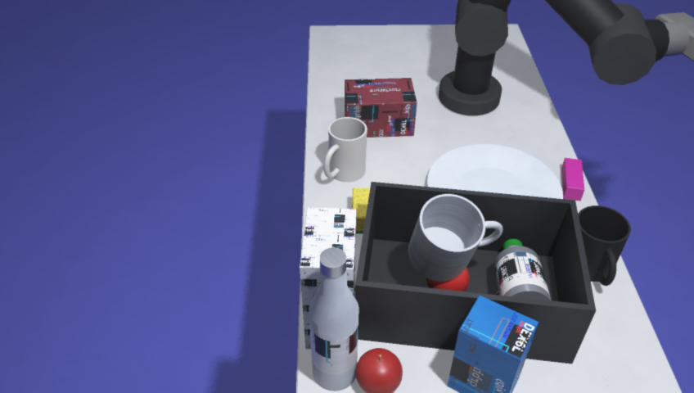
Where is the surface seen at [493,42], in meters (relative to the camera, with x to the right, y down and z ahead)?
(0.269, -0.283, 1.178)

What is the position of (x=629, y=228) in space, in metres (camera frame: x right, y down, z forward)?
(0.415, 0.046, 0.938)

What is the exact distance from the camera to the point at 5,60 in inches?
108.81

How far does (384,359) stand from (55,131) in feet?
6.591

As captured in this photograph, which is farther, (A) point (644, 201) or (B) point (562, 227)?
(A) point (644, 201)

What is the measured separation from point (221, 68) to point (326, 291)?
2165 millimetres

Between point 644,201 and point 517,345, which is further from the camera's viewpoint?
point 644,201

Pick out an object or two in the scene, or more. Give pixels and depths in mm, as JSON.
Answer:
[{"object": "mug", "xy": [449, 232], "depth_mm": 938}]

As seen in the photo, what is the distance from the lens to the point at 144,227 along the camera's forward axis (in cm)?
204.0

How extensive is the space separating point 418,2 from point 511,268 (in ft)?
8.267

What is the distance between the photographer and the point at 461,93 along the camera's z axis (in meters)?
1.281

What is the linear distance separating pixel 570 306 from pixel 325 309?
12.14 inches

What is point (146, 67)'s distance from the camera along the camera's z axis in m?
2.726

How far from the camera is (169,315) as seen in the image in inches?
70.50

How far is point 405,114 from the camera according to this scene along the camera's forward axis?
1.199 m

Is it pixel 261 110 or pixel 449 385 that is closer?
pixel 449 385

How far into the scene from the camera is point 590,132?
2411 millimetres

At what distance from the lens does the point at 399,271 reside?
0.986 metres
